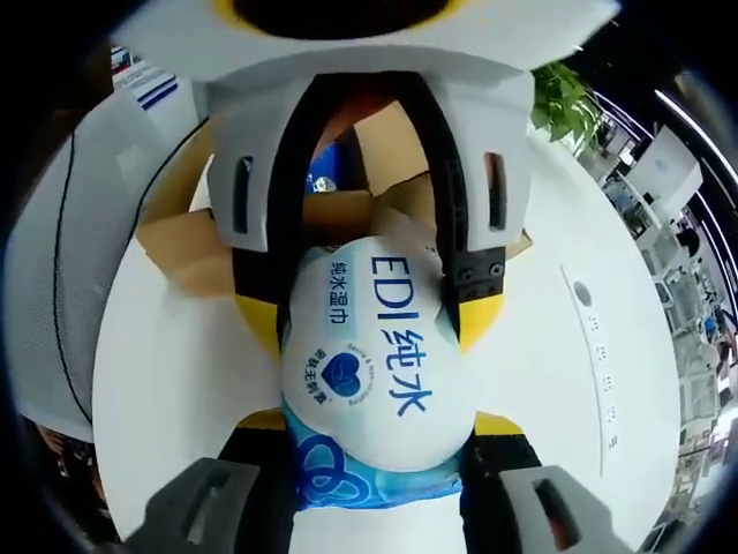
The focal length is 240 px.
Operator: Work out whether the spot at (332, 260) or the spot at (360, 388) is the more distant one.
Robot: Farther: the spot at (332, 260)
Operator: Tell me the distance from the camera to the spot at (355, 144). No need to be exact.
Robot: It's about 0.16 m away.
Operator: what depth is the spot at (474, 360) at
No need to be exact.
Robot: Its depth is about 0.18 m.
